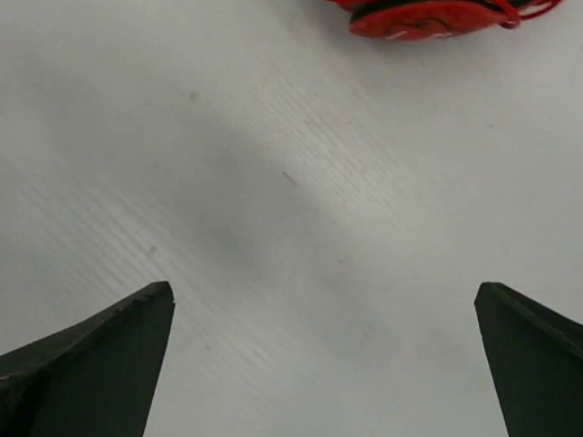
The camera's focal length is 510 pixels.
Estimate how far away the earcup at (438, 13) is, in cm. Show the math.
Real size ≈ 6.0 cm
Edge pixels: (350, 24), (497, 7)
Apparent size = sqrt((497 - 350)^2 + (24 - 7)^2) = 148 px
Distance = focal length * real size / apparent size = 510 * 6.0 / 148 = 20.7 cm
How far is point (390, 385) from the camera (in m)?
0.288
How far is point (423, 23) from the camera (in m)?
0.202
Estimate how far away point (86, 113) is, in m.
0.241
